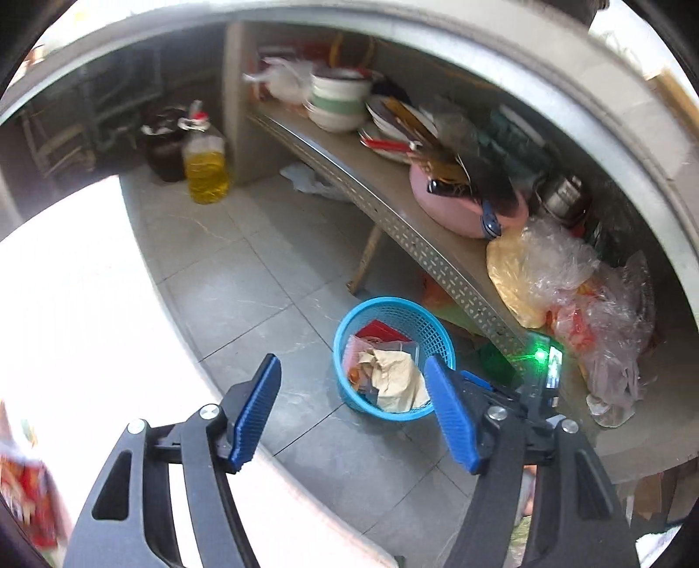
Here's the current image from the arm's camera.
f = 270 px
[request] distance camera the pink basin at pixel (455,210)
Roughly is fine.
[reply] 414 mm, roughly.
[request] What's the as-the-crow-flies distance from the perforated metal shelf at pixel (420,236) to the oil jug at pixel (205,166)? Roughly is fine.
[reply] approx 768 mm
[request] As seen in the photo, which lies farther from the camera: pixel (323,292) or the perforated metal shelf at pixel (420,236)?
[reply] Pixel (323,292).
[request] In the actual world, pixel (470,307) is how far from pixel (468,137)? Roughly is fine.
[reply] 398 mm
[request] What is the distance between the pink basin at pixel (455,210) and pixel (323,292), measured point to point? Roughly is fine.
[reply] It's about 458 mm.
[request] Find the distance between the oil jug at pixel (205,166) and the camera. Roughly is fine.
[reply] Roughly 758 mm.
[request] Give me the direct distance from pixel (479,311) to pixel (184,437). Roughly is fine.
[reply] roughly 455 mm
